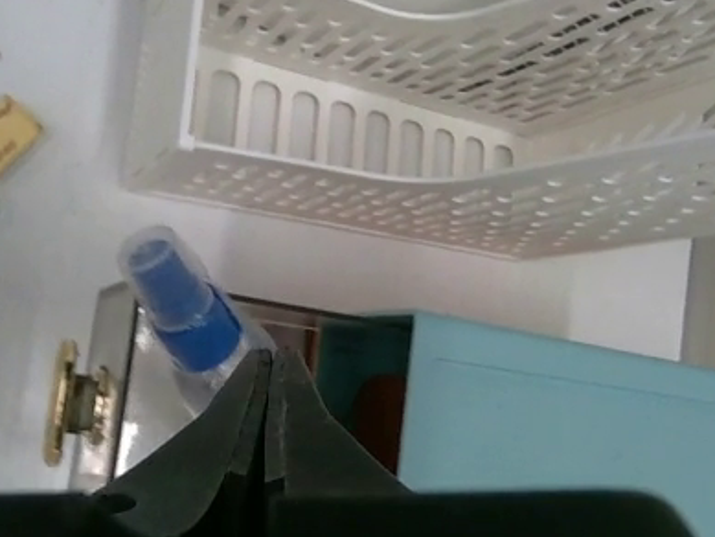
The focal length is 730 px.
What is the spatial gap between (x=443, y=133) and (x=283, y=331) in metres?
0.185

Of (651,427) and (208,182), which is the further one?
(208,182)

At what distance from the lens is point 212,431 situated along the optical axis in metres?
0.098

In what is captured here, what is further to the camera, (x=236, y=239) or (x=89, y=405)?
(x=236, y=239)

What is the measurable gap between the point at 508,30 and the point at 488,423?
0.179 meters

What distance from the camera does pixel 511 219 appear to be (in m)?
0.362

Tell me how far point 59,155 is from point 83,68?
4.5 cm

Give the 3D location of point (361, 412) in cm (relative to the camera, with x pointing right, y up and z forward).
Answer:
(0.1, -5.6, 28.3)

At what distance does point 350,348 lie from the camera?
11.57 inches

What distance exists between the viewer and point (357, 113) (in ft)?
1.365

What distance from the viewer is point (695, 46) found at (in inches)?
13.41

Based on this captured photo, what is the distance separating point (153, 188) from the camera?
0.343 m

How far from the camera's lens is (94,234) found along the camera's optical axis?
1.106 ft

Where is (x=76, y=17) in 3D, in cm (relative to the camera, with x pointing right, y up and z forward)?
(-13.6, 12.1, 34.1)

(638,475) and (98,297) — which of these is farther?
(98,297)

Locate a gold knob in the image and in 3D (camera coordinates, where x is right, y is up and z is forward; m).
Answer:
(78,398), at (-0.088, -0.041, 0.222)

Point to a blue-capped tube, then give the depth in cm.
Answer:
[179, 313], 20.1 cm

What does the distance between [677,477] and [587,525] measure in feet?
1.021

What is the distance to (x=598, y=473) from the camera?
0.287m
